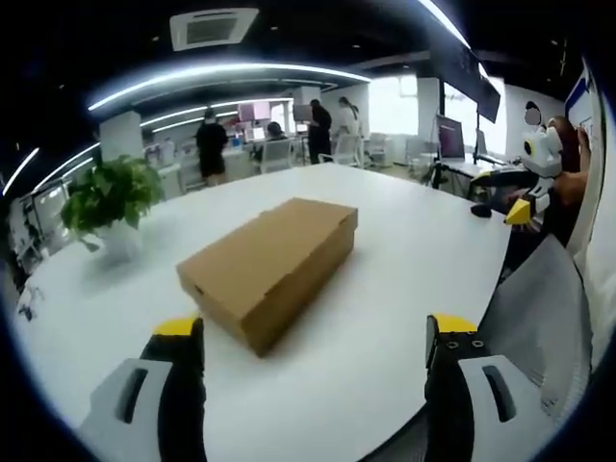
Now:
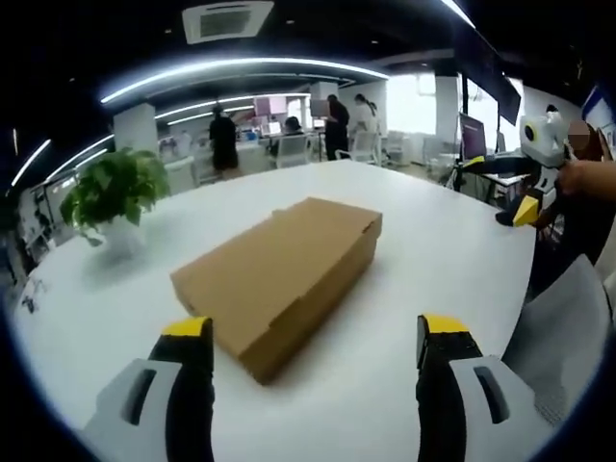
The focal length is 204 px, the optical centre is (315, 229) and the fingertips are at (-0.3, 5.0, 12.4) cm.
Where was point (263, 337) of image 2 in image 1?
[261, 303]
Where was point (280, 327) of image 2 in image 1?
[275, 298]
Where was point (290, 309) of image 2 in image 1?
[282, 282]
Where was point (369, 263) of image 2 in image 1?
[349, 252]
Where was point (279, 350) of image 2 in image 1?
[274, 321]
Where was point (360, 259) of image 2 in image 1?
[340, 247]
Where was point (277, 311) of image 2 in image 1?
[272, 283]
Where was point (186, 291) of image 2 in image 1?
[191, 276]
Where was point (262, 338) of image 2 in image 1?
[261, 304]
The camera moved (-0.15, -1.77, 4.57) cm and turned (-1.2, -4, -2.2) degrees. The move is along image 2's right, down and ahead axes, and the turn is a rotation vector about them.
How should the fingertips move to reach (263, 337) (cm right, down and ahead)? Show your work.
Same point in image 1: (261, 303)
Lens distortion: too large to triangulate
Depth by eye ≈ 14.9 cm
Right of the camera ≈ -4.4 cm
Down from the camera ≈ 9.0 cm
Offset = (right, down, depth) - fingertips = (-4.4, 9.0, 14.9) - (-0.3, 5.0, 12.4) = (-4.1, 4.0, 2.5) cm
Between the fingers? no
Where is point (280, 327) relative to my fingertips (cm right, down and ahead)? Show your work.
Same point in image 1: (275, 298)
Lens distortion: too large to triangulate
Depth by eye ≈ 16.9 cm
Right of the camera ≈ -3.2 cm
Down from the camera ≈ 9.0 cm
Offset = (right, down, depth) - fingertips = (-3.2, 9.0, 16.9) - (-0.3, 5.0, 12.4) = (-2.9, 4.0, 4.5) cm
Between the fingers? no
